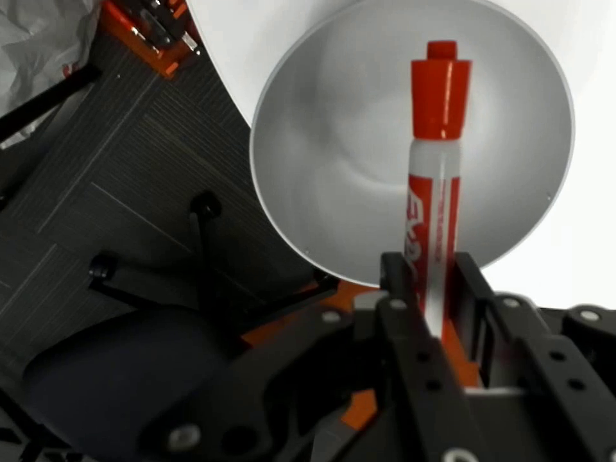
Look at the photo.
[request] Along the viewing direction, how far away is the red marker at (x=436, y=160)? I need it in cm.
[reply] 14.2 centimeters
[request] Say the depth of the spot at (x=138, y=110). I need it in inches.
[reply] 42.4 inches
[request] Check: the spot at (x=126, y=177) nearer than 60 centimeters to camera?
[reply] nope
